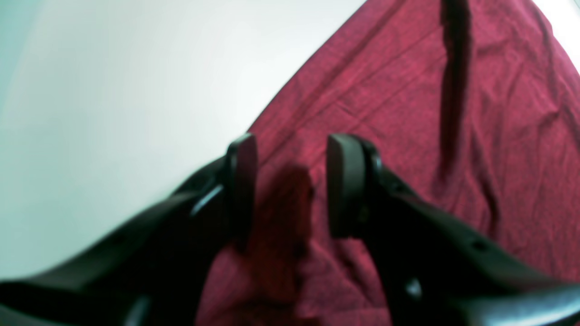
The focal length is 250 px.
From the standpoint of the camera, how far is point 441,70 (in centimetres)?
18.5

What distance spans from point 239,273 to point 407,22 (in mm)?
207

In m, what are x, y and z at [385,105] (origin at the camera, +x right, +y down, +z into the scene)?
(0.060, -0.040, 0.163)

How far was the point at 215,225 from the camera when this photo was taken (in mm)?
85

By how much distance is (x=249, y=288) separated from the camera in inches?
4.56

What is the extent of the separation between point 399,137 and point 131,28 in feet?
0.550

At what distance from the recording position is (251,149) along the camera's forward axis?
110mm

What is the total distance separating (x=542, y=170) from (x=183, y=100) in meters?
0.278

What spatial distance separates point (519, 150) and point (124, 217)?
0.273 metres

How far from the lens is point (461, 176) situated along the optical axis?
16.6 centimetres

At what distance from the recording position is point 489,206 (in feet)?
0.567

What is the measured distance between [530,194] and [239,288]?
232mm

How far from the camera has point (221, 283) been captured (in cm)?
11.3

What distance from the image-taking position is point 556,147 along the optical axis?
21.2cm

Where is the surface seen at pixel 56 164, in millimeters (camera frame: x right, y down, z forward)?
(-104, 0, 106)

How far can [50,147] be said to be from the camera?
0.350ft

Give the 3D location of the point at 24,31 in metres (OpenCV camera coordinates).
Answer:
(-0.130, -0.064, 0.114)

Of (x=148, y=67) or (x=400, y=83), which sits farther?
(x=400, y=83)

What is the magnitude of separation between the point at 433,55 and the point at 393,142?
8.5 cm

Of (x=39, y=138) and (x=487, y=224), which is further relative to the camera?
(x=487, y=224)
